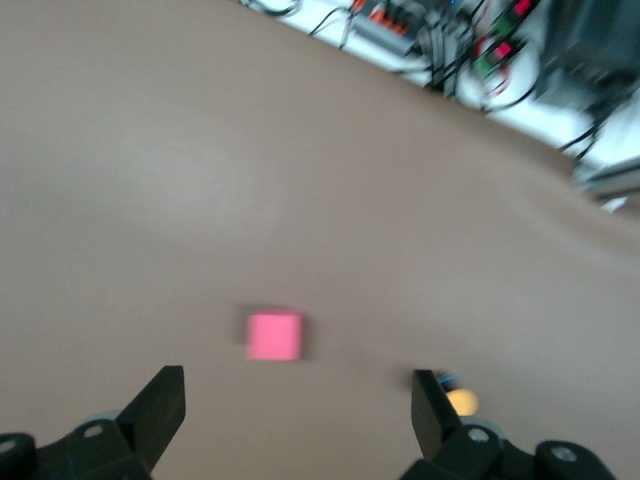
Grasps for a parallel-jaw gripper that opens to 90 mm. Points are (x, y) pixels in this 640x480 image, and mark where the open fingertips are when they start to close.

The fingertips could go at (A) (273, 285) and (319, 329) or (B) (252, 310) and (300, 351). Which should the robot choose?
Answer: B

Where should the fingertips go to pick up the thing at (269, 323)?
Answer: [[248, 331], [304, 332]]

